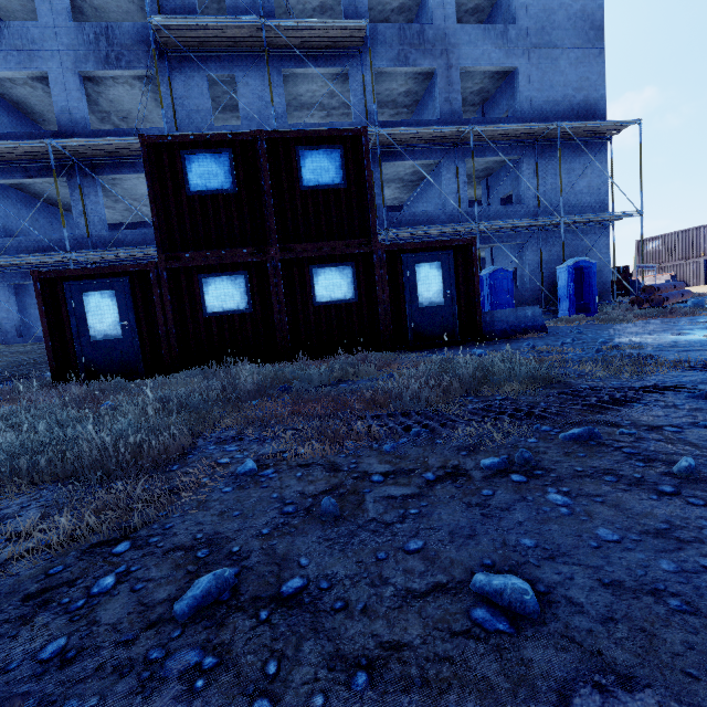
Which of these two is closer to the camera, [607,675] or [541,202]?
[607,675]

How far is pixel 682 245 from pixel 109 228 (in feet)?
139

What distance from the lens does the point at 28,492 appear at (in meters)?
2.51

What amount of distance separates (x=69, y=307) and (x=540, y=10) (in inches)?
897

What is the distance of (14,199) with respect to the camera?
15.8 meters

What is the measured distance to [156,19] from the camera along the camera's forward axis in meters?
12.7

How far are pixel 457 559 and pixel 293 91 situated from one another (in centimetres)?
2130

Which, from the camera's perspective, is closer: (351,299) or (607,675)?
(607,675)

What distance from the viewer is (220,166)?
7.75m

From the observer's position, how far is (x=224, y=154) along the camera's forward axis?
305 inches

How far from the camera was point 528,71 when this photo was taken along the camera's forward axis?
54.4ft

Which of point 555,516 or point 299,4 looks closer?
point 555,516

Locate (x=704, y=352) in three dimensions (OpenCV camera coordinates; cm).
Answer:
(483, -1, 487)

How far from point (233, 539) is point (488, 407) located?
8.36 ft

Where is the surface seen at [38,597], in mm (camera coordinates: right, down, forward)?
(-1283, 991, 1438)

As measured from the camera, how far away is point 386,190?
21.1 metres

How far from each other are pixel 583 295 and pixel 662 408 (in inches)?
593

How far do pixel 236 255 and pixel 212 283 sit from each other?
82 cm

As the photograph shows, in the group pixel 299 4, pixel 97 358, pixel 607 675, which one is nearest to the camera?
pixel 607 675

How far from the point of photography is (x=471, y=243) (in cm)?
868

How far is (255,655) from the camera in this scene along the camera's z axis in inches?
42.6

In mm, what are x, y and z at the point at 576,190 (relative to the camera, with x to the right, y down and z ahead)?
(10990, -8045, 17453)

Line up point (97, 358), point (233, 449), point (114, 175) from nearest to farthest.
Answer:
point (233, 449) → point (97, 358) → point (114, 175)
